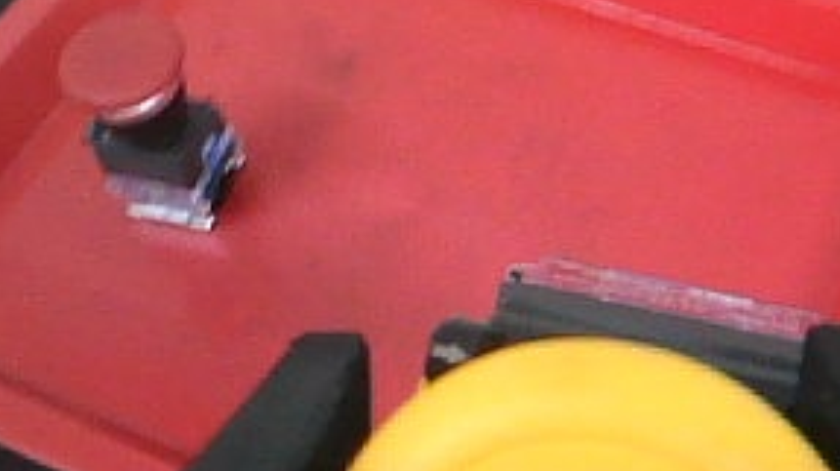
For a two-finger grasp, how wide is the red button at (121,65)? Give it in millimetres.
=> 37 mm
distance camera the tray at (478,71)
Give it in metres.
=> 0.535 m
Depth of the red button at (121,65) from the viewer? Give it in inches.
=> 17.5 in
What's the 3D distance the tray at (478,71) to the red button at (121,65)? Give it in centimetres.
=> 13.6 cm
